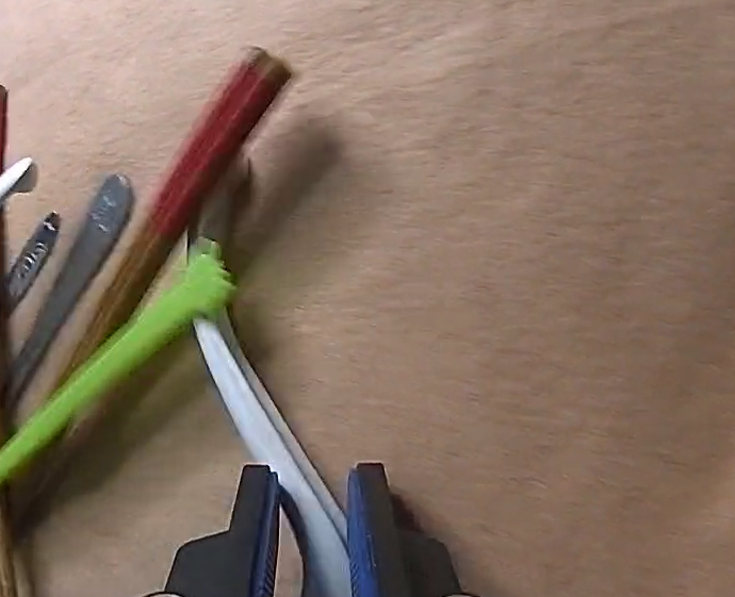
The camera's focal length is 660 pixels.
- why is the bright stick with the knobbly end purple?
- it isn't purple, it's bright green.
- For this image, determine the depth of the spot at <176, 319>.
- I'd estimate 15cm.
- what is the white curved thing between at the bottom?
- it's between the two jaws of the gripper.
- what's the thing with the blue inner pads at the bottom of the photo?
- it's the gripper, with two black jaws.
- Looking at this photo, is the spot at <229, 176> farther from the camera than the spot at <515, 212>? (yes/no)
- yes
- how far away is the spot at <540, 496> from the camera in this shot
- 11cm.
